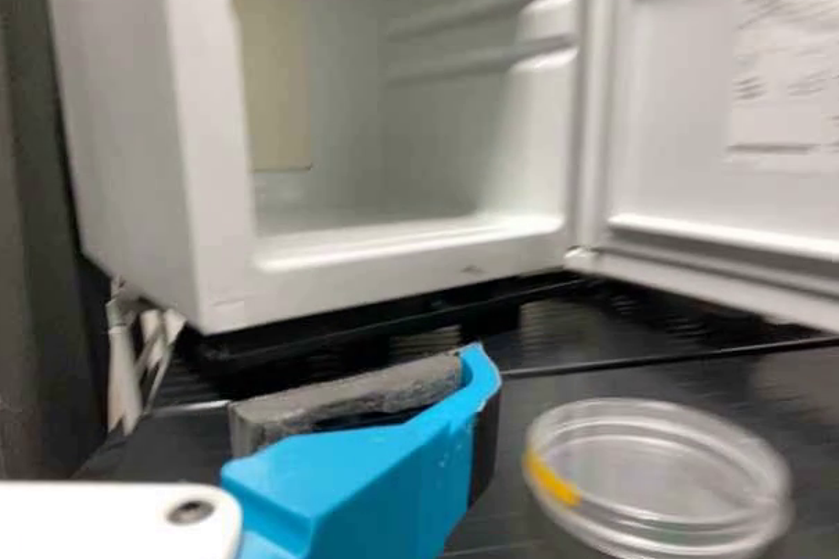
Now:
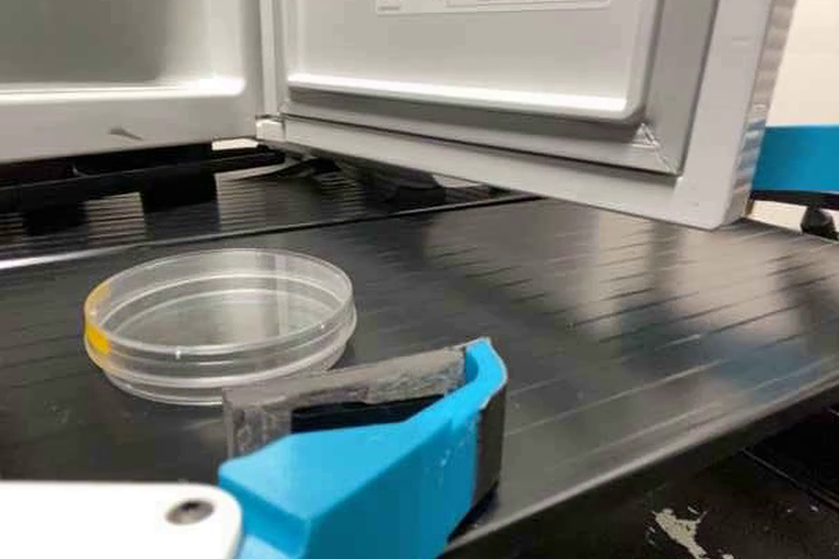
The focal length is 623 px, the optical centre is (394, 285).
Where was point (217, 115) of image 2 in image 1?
[538, 250]
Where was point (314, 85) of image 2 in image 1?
[638, 227]
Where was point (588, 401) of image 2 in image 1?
out of view
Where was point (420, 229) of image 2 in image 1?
[765, 372]
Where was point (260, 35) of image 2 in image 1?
[580, 179]
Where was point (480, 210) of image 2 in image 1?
[819, 350]
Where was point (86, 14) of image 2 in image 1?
[409, 158]
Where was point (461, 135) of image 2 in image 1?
[829, 288]
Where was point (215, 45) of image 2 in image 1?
[535, 188]
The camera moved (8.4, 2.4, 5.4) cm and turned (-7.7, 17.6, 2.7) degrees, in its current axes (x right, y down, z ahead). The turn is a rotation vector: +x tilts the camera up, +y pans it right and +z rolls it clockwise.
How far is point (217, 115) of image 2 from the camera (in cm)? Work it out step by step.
Same point in image 1: (538, 250)
Lens distortion: small
With the camera's turn undone = (538, 250) rotated by (7.7, -17.6, -2.7) degrees = (341, 164)
Parallax in x = 341 - 217 = 124 px
Pixels from centre = 341 - 394 = -53 px
Depth = (focal length × move right - pixels from centre × move ahead) / parallax = (623 × 8.4 - (-53) × 5.4) / 124 = (5233.2 - (-286.2)) / 124 = 5519.4 / 124 = 44.5 cm
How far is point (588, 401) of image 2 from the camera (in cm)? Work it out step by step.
Same point in image 1: out of view, so can't triangulate
Depth by eye ≈ 19.8 cm
